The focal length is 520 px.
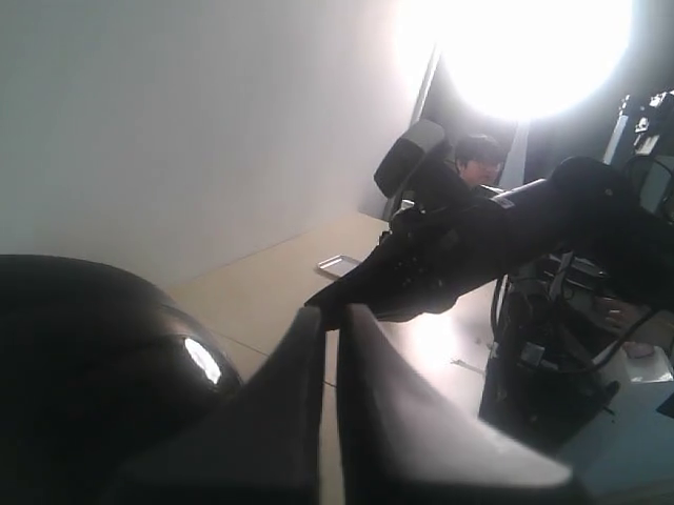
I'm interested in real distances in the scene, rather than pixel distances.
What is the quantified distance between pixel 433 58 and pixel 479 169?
525 millimetres

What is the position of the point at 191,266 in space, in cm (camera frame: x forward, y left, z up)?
(115.0, 32.0, -8.3)

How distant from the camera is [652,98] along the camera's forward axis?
3.968ft

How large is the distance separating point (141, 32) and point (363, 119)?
3.516 ft

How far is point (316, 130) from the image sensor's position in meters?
1.468

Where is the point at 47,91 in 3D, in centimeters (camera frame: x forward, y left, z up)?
(68.0, 37.4, 18.0)

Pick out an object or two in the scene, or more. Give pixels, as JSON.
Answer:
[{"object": "black helmet", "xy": [94, 358]}]

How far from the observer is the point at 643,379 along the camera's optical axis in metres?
1.215

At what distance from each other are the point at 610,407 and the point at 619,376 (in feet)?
0.333

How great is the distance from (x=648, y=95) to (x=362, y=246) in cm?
90.0

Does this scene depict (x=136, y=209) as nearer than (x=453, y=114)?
Yes

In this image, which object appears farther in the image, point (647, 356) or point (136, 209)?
point (647, 356)

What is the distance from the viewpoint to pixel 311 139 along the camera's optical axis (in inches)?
57.47

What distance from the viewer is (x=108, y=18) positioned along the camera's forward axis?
72.5 centimetres

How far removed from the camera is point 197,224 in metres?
1.108

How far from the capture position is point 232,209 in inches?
47.82

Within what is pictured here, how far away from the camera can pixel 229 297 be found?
3.803 feet

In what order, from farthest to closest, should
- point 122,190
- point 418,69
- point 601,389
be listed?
1. point 418,69
2. point 601,389
3. point 122,190
